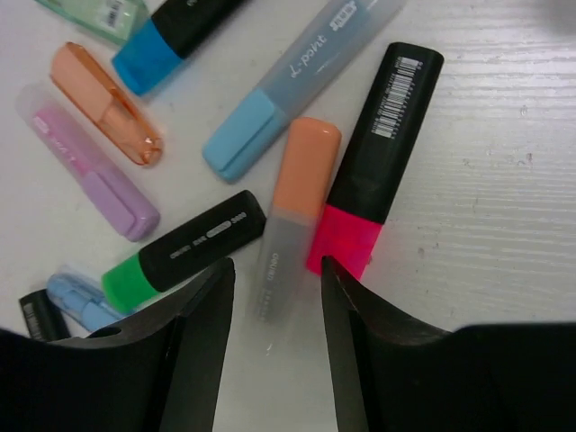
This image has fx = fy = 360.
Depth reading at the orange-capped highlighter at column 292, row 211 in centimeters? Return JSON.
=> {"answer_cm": 16.3}
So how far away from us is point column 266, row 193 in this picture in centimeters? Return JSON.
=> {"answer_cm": 18.0}
